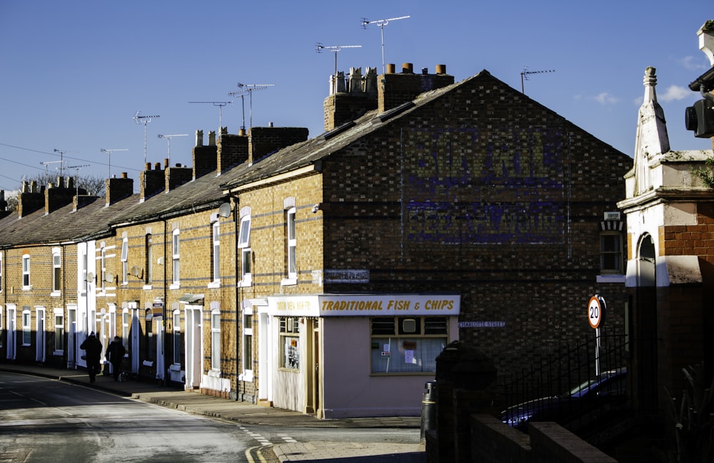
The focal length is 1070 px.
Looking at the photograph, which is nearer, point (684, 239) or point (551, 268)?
point (684, 239)

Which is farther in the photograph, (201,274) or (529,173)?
(201,274)

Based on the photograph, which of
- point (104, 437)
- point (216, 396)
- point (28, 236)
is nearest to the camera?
point (104, 437)

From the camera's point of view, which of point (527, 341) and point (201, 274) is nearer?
point (527, 341)

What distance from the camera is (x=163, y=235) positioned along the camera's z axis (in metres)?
40.0

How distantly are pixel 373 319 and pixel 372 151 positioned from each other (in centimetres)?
425

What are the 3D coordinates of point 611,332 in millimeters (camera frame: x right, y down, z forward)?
(6514, 2585, 27453)

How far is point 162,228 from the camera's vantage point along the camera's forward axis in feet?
132

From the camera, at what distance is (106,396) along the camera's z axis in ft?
118

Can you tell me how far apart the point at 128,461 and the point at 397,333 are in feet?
32.3

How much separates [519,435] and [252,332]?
21.0 m

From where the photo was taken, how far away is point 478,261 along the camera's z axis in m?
27.7

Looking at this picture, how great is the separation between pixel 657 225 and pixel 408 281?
15.0 m

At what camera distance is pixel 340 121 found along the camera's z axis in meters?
35.0

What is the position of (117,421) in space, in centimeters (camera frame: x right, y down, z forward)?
(-590, 467, 2641)

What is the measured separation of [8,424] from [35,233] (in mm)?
32832

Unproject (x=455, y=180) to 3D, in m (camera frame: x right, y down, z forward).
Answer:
(2.56, -1.32, 27.80)

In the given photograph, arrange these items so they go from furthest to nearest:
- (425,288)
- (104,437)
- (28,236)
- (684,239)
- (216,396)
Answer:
(28,236) > (216,396) > (425,288) > (104,437) > (684,239)

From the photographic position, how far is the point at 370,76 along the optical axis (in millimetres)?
35531

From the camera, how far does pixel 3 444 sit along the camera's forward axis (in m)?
21.5

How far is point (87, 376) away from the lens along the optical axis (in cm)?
4569

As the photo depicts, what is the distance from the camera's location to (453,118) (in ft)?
91.5

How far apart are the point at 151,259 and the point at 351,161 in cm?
1696
